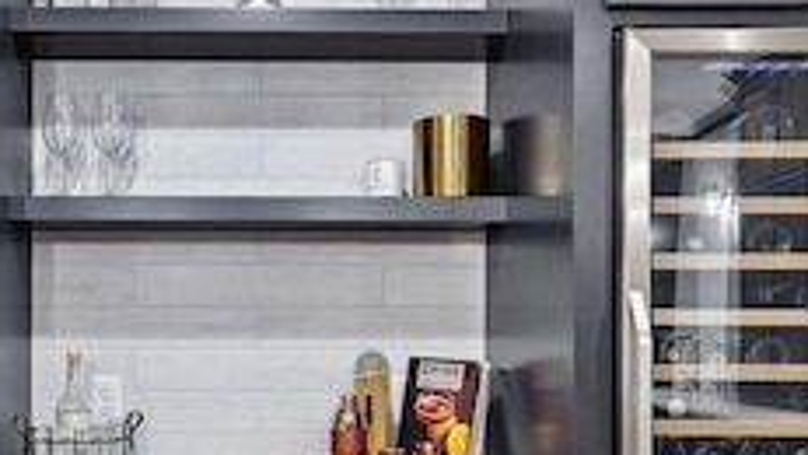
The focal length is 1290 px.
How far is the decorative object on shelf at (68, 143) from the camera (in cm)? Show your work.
Edges: (61, 92), (65, 195)
True span ≈ 22.9 cm
Span in pixels = √((65 − 61)² + (195 − 92)²) = 103 px
Depth = focal length × true span ÷ span in pixels = 1290 × 22.9 ÷ 103 = 286.8 cm
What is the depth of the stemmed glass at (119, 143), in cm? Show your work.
Edges: (117, 91), (114, 194)
True span ≈ 23.2 cm
Span in pixels = √((117 − 114)² + (194 − 91)²) = 103 px
Depth = focal length × true span ÷ span in pixels = 1290 × 23.2 ÷ 103 = 290.6 cm
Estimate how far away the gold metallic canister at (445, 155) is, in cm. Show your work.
Edges: (450, 112), (450, 198)
True span ≈ 18.7 cm
Span in pixels = 198 − 112 = 86 px
Depth = focal length × true span ÷ span in pixels = 1290 × 18.7 ÷ 86 = 280.5 cm
